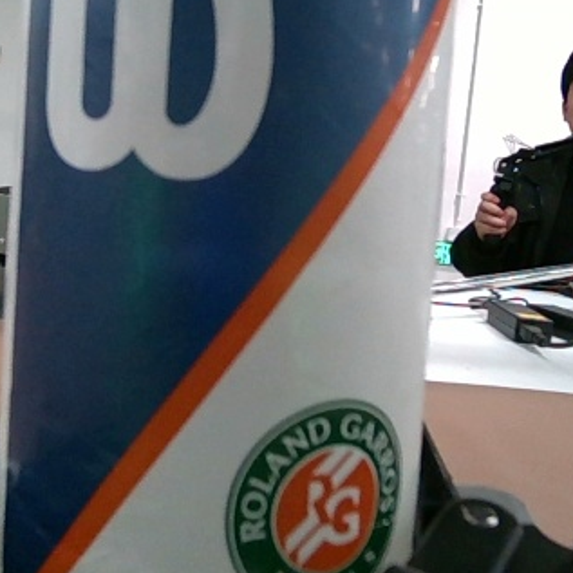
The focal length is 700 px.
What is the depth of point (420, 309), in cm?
10.8
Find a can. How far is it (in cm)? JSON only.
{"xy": [225, 208], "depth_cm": 9.1}
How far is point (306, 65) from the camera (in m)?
0.09
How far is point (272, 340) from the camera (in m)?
0.09
